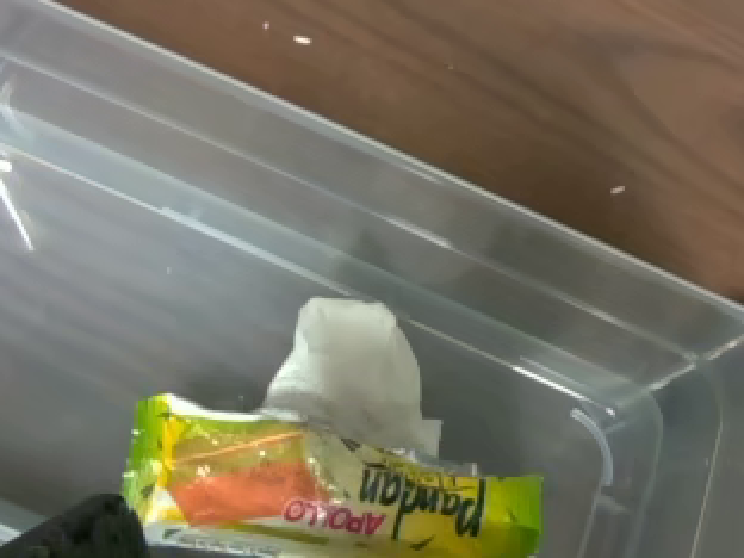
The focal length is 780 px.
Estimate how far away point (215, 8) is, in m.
0.36
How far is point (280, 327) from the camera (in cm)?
30.4
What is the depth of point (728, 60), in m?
0.42
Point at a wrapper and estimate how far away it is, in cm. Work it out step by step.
Pixel: (246, 482)
Opposite edges: (129, 460), (538, 545)
Size in pixels = √((538 - 129)² + (545 - 460)²) = 418 px
Physical size ≈ 13.7 cm
Depth = focal length × physical size / size in pixels = 780 × 13.7 / 418 = 25.6 cm
